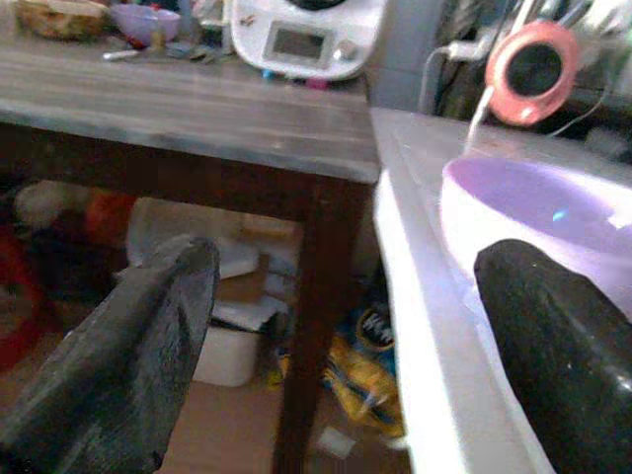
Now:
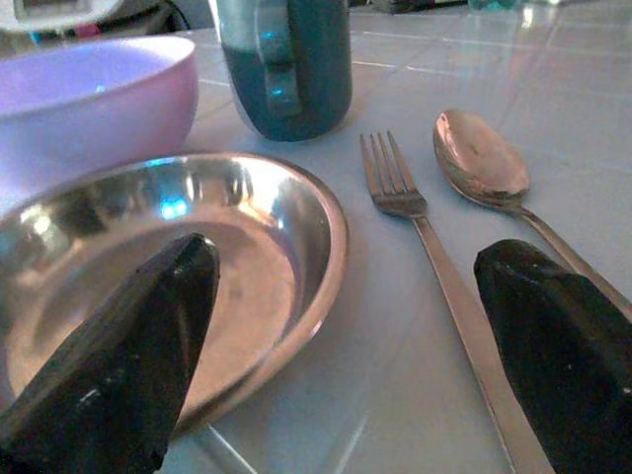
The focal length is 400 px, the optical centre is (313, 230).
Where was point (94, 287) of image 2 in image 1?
out of view
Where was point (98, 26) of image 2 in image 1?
[327, 82]
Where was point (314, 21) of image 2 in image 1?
out of view
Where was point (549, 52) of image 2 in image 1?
out of view
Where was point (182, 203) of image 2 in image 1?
out of view
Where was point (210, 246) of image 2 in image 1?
out of view
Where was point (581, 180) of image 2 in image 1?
out of view
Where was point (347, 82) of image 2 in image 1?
out of view
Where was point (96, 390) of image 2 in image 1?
on the gripper
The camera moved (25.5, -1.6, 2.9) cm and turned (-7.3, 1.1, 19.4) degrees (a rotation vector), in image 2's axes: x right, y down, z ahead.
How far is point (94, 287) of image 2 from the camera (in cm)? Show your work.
Same point in image 1: out of view, so can't triangulate
Depth ≈ 16.4 cm
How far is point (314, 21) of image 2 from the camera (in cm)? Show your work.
Same point in image 1: out of view, so can't triangulate
Depth ≈ 20.2 cm
